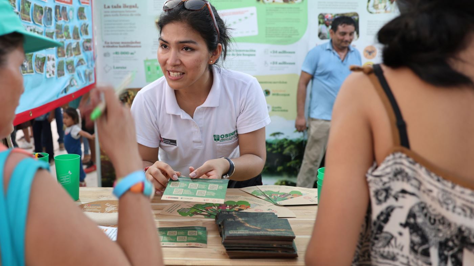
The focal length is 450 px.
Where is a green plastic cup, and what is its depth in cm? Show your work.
Location: (68, 173)
Edges: (64, 154), (74, 200)
Apparent size = sqrt((74 - 64)^2 + (200 - 154)^2) = 47 px
Actual size: about 12.2 cm
Distance from the camera = focal length * actual size / apparent size = 450 * 12.2 / 47 = 116.8 cm
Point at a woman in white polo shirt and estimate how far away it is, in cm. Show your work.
Location: (199, 104)
Edges: (182, 0), (211, 177)
Apparent size = sqrt((211 - 182)^2 + (177 - 0)^2) = 179 px
Actual size: about 56.8 cm
Distance from the camera = focal length * actual size / apparent size = 450 * 56.8 / 179 = 142.8 cm
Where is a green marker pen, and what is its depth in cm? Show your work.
Location: (118, 92)
Edges: (90, 118), (135, 71)
Apparent size = sqrt((135 - 90)^2 + (118 - 71)^2) = 65 px
Actual size: about 10.8 cm
Distance from the camera = focal length * actual size / apparent size = 450 * 10.8 / 65 = 74.8 cm
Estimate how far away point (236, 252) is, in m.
0.94
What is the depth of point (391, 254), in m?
0.70
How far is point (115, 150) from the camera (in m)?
0.73
